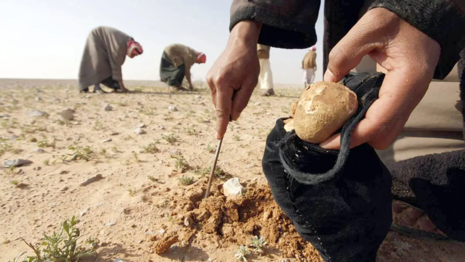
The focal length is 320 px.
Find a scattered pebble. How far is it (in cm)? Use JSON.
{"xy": [16, 162], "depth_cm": 81.8}
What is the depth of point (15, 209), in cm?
63.0
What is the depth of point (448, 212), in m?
0.532
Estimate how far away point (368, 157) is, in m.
0.435
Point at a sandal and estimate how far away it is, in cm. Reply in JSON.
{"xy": [414, 222], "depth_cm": 61.6}
